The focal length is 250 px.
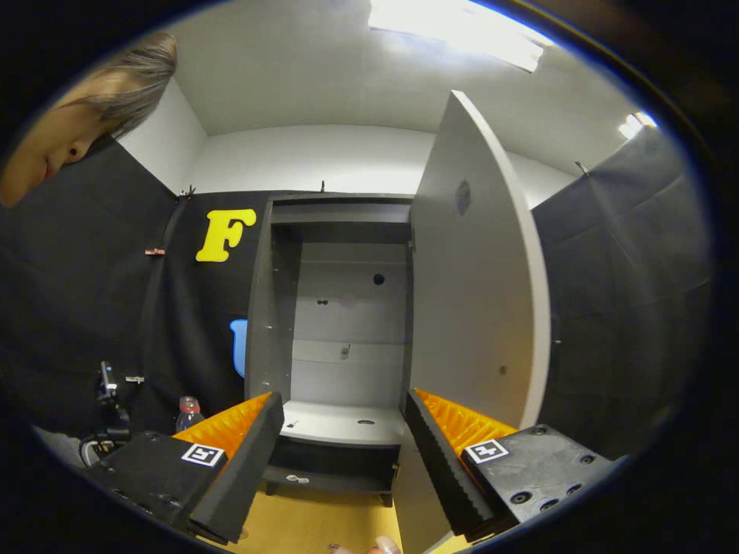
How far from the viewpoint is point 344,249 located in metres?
0.764

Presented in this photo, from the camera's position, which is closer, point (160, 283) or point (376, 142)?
point (160, 283)

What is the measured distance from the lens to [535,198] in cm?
124.2

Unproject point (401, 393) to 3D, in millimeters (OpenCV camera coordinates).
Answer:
(98, 372, 628)

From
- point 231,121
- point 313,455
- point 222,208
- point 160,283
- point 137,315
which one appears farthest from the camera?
point 231,121

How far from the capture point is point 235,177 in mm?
1143

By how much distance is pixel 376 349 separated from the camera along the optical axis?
0.679 meters

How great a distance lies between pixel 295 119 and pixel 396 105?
0.672 m

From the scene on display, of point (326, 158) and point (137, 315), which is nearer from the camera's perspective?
point (137, 315)

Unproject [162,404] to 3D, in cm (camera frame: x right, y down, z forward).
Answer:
(-87.9, 63.4, 64.7)

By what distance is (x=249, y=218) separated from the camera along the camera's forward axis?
1.008 meters

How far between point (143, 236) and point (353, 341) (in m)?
1.096

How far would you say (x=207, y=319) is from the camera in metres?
0.831

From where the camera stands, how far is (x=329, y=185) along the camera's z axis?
3.801 ft

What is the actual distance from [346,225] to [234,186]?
0.951m

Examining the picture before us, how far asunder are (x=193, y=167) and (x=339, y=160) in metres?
0.966

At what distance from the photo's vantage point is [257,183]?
113.6cm

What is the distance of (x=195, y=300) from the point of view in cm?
85.1

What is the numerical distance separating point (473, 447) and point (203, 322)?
41.20 inches

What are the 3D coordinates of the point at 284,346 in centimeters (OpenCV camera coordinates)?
(-22.5, 21.3, 61.2)

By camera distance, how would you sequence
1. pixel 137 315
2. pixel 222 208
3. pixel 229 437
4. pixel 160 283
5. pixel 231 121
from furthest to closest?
pixel 231 121 → pixel 222 208 → pixel 160 283 → pixel 137 315 → pixel 229 437

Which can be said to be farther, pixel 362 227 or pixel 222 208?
pixel 222 208

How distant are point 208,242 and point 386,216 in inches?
33.74
